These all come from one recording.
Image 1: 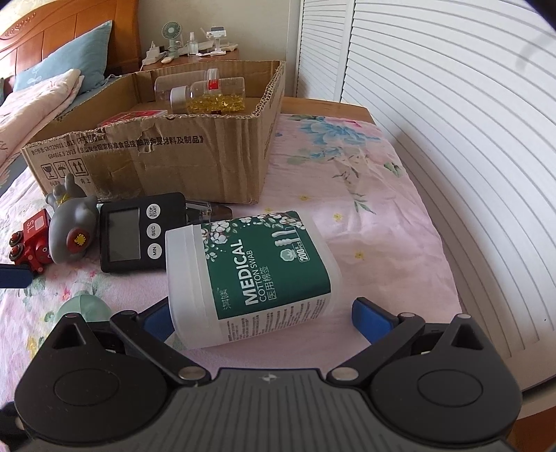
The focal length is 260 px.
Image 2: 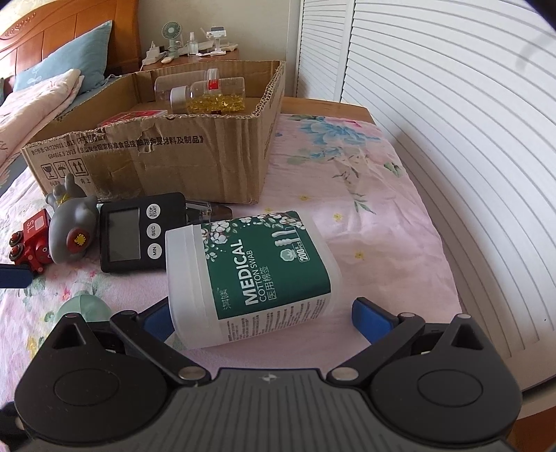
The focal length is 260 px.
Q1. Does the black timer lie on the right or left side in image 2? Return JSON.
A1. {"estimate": "left"}

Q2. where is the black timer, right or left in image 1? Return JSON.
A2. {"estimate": "left"}

